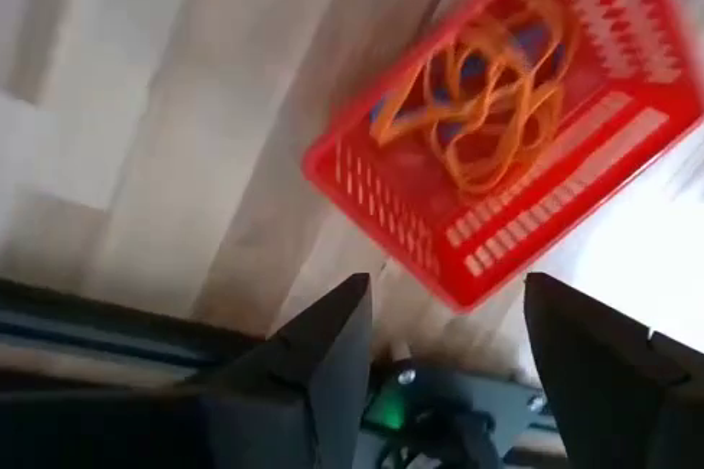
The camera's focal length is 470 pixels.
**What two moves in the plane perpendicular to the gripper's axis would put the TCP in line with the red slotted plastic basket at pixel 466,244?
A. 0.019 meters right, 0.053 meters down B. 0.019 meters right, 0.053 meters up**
A

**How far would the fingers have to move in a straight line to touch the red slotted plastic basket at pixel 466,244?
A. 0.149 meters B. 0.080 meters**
A

